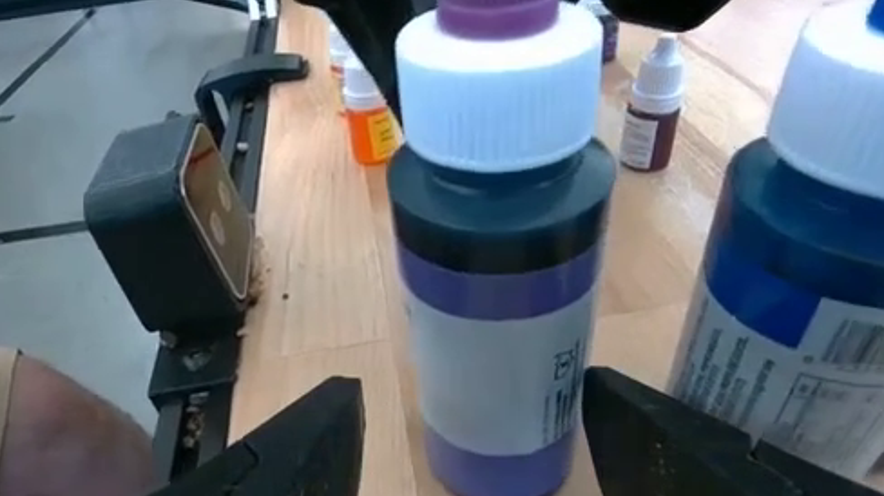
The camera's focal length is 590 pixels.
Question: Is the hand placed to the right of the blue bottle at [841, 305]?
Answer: no

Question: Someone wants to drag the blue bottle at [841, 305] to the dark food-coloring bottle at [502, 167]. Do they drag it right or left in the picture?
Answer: left

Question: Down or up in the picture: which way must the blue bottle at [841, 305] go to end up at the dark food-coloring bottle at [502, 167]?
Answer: up

